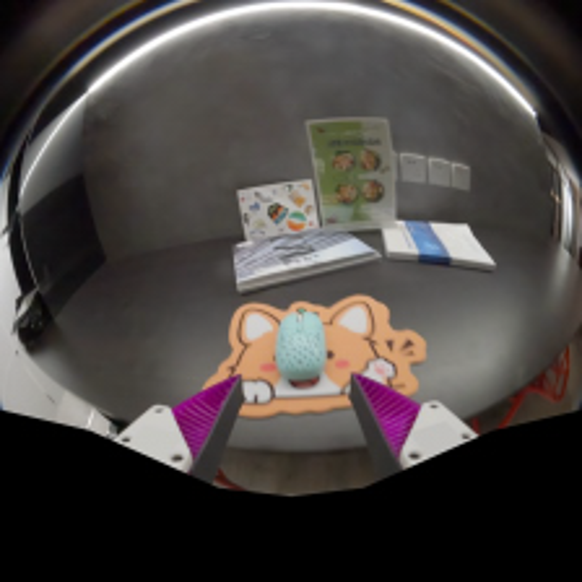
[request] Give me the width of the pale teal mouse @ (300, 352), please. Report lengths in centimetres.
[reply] 5.3 cm
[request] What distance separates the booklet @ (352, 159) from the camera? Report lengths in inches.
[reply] 19.1 in
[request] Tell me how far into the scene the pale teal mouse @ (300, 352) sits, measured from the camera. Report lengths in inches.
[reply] 9.5 in
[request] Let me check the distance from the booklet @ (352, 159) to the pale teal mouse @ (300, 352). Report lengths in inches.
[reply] 19.0 in
